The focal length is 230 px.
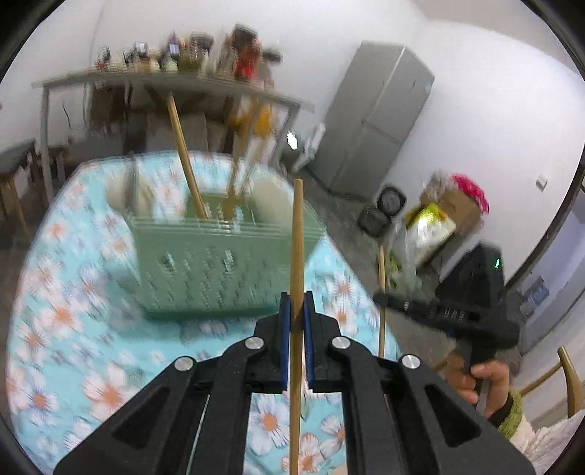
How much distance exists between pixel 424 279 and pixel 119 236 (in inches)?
71.71

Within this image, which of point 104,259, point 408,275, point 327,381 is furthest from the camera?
point 408,275

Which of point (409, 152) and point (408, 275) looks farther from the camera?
point (409, 152)

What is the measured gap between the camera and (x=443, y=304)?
16.6 centimetres

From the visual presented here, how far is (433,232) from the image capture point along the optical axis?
1.365 meters

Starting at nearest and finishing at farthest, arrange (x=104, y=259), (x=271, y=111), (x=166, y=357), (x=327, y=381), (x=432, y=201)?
1. (x=327, y=381)
2. (x=166, y=357)
3. (x=104, y=259)
4. (x=432, y=201)
5. (x=271, y=111)

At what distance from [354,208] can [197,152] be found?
1.432 metres

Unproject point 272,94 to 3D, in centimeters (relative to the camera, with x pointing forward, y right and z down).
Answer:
(68.0, -7.1, -54.9)

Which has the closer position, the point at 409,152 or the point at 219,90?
the point at 219,90

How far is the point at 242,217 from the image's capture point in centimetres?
22.7

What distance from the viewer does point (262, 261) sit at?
0.221 meters

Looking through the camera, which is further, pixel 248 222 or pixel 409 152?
pixel 409 152

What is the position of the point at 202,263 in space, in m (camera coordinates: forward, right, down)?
(0.193, -0.082, 0.016)

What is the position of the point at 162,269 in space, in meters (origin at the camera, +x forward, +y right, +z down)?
(0.179, -0.118, 0.021)

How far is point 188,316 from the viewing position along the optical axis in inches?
9.35

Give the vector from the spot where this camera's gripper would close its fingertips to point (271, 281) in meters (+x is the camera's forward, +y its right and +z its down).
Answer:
(0.121, -0.023, 0.005)

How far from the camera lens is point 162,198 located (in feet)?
1.206

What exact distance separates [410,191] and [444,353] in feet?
5.011

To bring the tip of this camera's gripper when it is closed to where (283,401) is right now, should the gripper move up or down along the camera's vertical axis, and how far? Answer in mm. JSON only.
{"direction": "down", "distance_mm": 135}

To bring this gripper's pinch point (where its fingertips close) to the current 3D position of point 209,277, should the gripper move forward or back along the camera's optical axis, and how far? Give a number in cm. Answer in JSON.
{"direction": "forward", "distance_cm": 7.8}

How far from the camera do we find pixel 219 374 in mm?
60

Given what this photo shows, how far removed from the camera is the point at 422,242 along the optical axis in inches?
54.69

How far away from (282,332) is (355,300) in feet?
0.991

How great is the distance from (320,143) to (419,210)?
1158 mm

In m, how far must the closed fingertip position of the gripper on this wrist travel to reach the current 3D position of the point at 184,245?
0.104

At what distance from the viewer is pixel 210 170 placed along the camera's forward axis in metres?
0.485

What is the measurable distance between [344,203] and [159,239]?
1.973 m
